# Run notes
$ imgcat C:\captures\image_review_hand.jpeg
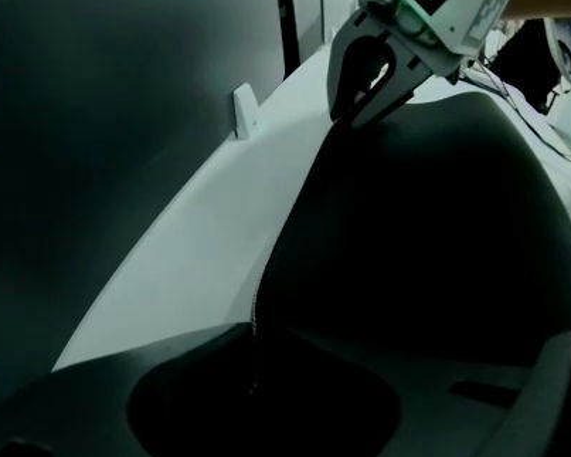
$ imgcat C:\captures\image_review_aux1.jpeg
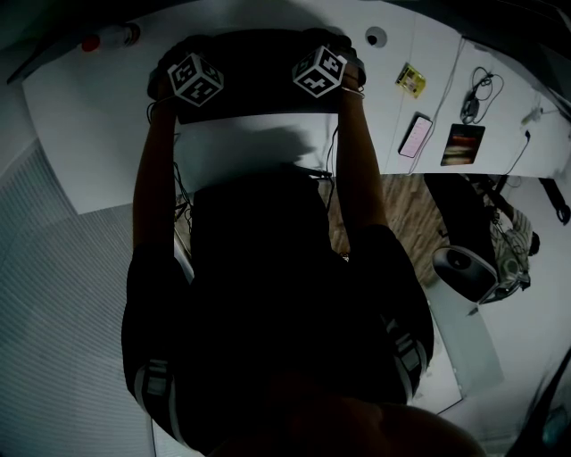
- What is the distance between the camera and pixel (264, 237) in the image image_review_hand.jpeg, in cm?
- 16.9 centimeters.
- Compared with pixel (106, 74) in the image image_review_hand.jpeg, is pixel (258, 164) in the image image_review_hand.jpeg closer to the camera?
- No.
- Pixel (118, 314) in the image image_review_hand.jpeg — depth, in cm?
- 13.1 centimeters.
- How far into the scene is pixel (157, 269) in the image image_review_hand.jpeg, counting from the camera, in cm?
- 15.4 centimeters.
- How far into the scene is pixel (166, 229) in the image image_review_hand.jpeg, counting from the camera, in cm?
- 17.6 centimeters.
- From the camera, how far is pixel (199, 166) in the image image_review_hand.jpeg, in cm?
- 20.7 centimeters.
